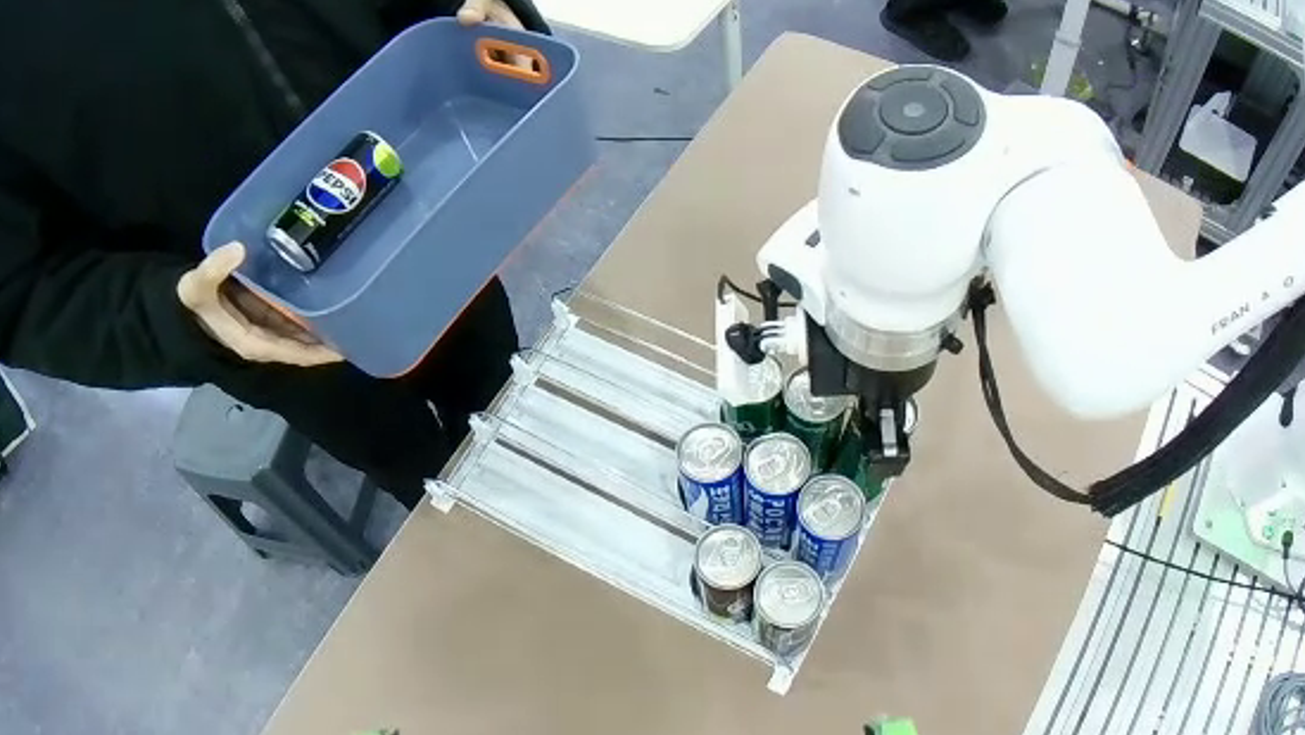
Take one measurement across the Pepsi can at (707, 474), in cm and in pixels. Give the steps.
Real span ≈ 4.5 cm
Edges: (681, 474), (740, 474)
Span in the image = 740 - 681 = 59 px
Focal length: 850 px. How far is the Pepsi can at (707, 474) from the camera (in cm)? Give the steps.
Distance = focal length * real span / span in the image = 850 * 4.5 / 59 = 64.8 cm
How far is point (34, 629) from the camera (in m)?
1.790
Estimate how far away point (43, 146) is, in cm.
51.6
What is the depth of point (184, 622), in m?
1.759
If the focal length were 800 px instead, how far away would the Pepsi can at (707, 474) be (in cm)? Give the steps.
Distance = focal length * real span / span in the image = 800 * 4.5 / 59 = 61.0 cm
